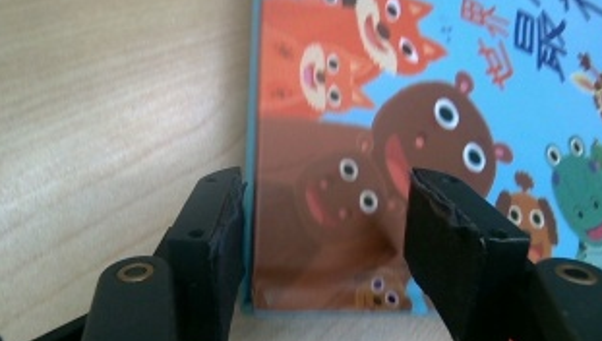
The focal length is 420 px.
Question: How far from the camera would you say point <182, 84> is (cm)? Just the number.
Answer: 12.0

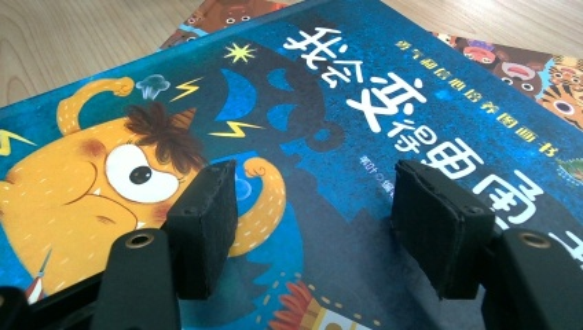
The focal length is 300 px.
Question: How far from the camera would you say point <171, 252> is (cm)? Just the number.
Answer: 6.4

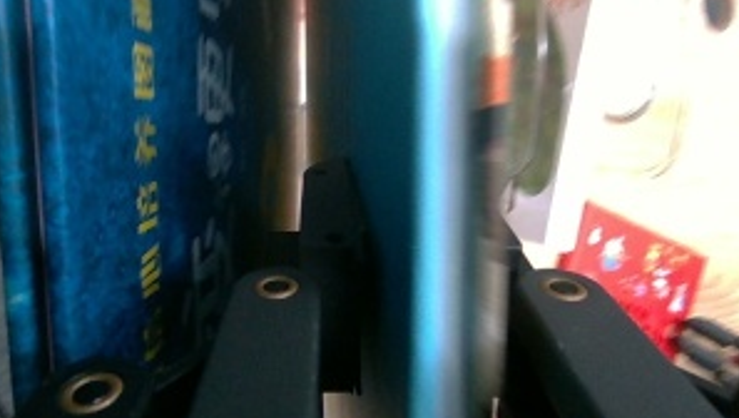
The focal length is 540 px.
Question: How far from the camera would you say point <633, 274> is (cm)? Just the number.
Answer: 49.7

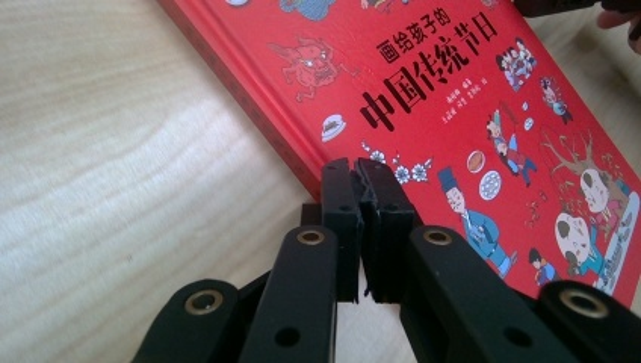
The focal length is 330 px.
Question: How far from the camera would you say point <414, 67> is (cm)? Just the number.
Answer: 13.6

